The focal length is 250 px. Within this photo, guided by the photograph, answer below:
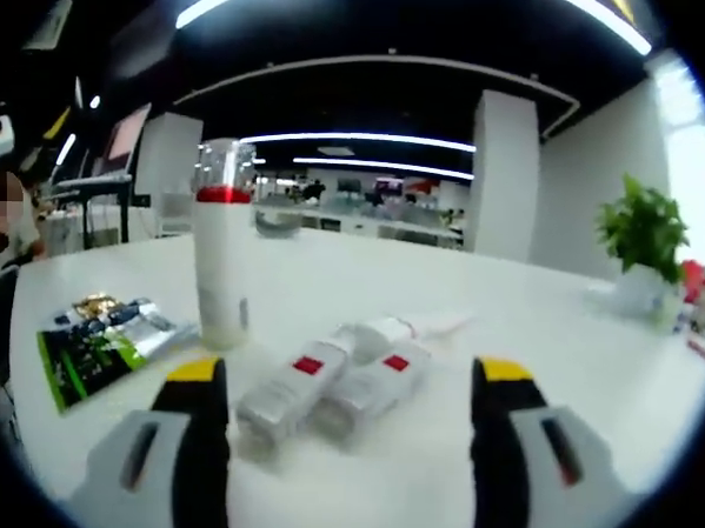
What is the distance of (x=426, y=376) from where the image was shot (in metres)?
0.19

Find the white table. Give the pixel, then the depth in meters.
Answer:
(526, 329), 0.283 meters

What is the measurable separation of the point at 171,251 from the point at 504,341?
2.098 feet

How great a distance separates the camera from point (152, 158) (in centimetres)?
312.6

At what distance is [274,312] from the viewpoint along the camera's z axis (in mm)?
269

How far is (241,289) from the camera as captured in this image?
0.18 meters

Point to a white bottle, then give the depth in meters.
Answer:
(224, 253), 0.158 meters

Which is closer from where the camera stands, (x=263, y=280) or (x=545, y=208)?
(x=263, y=280)

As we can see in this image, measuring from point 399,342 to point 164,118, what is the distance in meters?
5.29

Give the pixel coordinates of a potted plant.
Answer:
(642, 233)

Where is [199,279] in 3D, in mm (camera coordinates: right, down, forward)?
(-116, 12, 162)

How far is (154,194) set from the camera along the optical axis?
3.24 m

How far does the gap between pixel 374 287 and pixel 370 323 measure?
0.720 ft

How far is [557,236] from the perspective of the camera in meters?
2.36

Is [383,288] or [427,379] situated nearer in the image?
[427,379]

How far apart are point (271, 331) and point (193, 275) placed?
0.673 ft

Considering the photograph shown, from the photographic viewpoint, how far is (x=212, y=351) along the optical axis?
0.17 meters

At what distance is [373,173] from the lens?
5067mm

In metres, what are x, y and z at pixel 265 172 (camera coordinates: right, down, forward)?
(-2.047, -2.151, 5.272)

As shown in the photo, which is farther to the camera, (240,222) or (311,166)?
(311,166)
